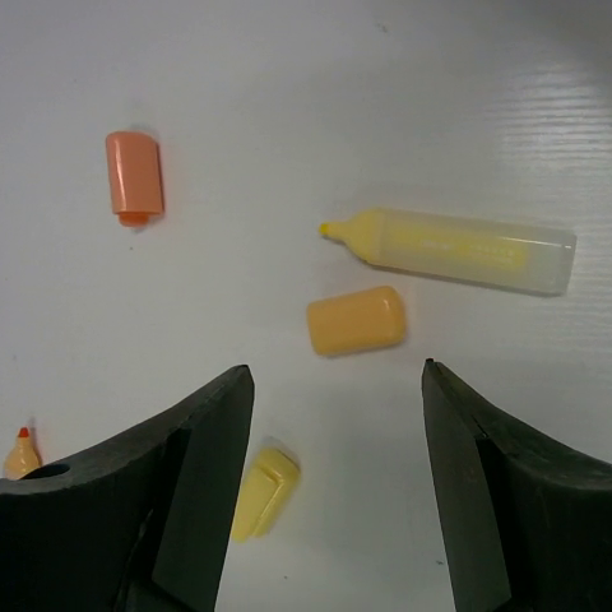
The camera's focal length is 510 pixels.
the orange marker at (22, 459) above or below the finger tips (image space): below
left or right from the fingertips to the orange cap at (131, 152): left
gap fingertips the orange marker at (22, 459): 26.0 centimeters
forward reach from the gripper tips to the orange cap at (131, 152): 13.6 centimeters
